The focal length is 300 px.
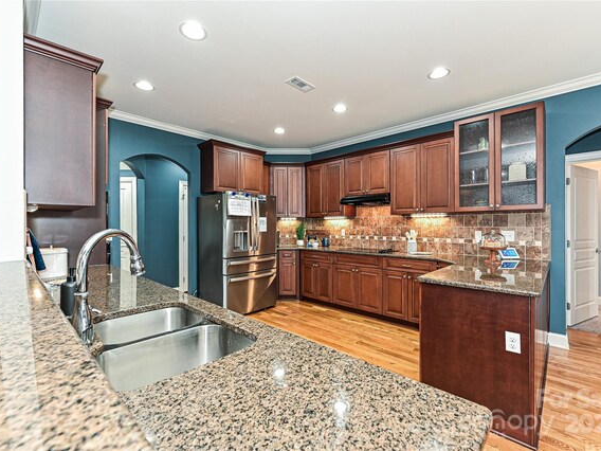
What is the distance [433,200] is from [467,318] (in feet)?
6.86

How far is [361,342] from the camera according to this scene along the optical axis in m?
3.25

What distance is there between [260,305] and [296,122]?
2.72 metres

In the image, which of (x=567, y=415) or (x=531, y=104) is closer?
(x=567, y=415)

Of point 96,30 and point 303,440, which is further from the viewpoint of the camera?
point 96,30

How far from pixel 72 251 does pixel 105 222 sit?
363 millimetres

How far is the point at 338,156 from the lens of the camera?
482 centimetres

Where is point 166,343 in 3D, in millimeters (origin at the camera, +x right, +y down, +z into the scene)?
(-533, 471, 1205)

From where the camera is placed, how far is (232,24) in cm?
213

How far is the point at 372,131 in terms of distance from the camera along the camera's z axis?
182 inches

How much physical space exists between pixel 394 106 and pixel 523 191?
5.57ft

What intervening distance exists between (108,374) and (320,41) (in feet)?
8.03

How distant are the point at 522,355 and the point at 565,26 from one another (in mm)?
2316

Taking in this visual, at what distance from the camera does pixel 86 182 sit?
195 cm

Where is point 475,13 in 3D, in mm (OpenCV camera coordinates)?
(1178, -1425, 1984)

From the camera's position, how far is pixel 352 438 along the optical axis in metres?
0.52

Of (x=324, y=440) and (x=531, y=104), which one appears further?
(x=531, y=104)

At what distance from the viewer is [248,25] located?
7.03 feet

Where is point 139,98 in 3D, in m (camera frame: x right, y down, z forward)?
(-1.81, -1.42, 3.41)

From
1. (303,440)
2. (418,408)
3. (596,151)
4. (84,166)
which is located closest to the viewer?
(303,440)

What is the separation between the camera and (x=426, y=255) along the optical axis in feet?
12.4

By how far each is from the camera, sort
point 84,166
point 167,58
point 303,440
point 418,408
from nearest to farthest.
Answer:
point 303,440
point 418,408
point 84,166
point 167,58

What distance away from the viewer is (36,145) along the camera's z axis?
1773 millimetres
